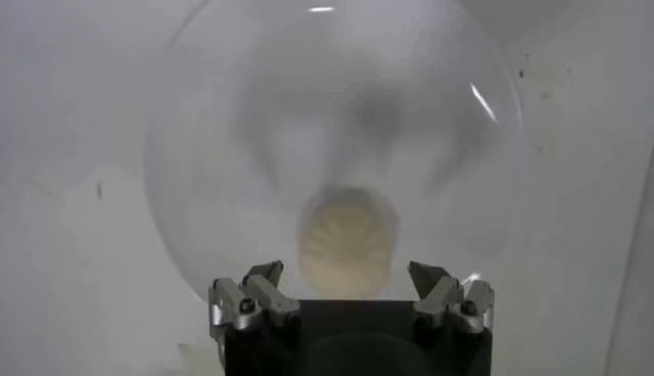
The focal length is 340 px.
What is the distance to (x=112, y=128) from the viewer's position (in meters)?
0.27

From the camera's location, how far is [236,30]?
26.6 cm

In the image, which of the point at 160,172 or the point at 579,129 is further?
the point at 579,129

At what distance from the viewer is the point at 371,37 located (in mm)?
280

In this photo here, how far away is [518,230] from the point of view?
12.30 inches

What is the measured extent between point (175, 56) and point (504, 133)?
0.29 meters

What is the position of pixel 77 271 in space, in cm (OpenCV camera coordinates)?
(-21.2, 6.8, 27.8)

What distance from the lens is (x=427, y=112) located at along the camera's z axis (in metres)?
0.29

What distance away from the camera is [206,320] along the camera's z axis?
29.1 cm

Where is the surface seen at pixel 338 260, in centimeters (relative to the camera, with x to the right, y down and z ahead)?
(0.7, 6.3, 29.7)

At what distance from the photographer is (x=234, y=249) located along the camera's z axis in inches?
11.34

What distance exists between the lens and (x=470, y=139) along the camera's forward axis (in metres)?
0.30

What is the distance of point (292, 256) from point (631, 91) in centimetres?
34.9

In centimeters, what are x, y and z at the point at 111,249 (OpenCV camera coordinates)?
(-18.4, 5.1, 27.9)

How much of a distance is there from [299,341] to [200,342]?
0.661 feet

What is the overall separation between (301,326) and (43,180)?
0.26 m

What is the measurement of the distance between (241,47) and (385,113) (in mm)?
131

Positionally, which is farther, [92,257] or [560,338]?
[560,338]

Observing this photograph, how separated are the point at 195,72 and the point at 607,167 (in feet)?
1.25

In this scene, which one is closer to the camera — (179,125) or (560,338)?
(179,125)

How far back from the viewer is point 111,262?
280 mm
